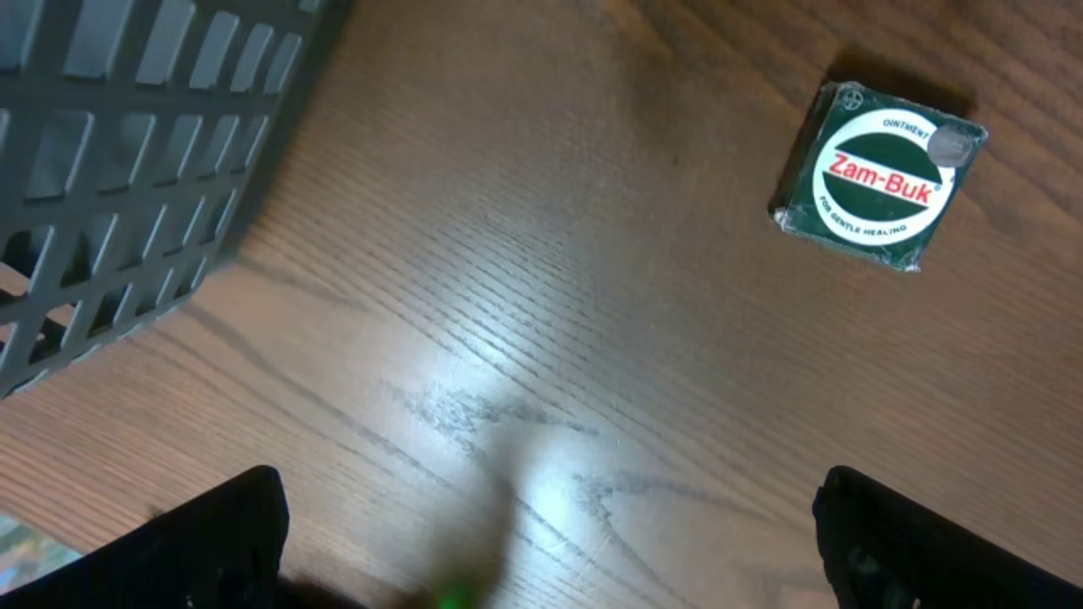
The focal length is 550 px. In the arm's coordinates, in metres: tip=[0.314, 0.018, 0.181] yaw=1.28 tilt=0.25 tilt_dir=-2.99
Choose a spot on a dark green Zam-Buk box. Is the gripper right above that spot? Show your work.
Dark green Zam-Buk box: pixel (870, 188)
Where the gripper would land: (585, 284)
Gap right in the image: about 0.121 m
Gap up in the image: about 0.051 m
Image right, in the arm's axes = (cos(yaw), sin(yaw)) = (cos(1.28), sin(1.28)) = (0.287, 0.958)
Image up, in the arm's axes = (-sin(yaw), cos(yaw)) = (-0.958, 0.287)
Move = gap right * image right + gap up * image up = 0.121 * (0.287, 0.958) + 0.051 * (-0.958, 0.287) = (-0.014, 0.131) m
Target = tip + move = (0.314, 0.018) + (-0.014, 0.131) = (0.300, 0.149) m
Distance to move = sqrt((-0.014)^2 + 0.131^2) = 0.132 m
Lined up (within 0.02 m)? 0.132 >= 0.02, so no
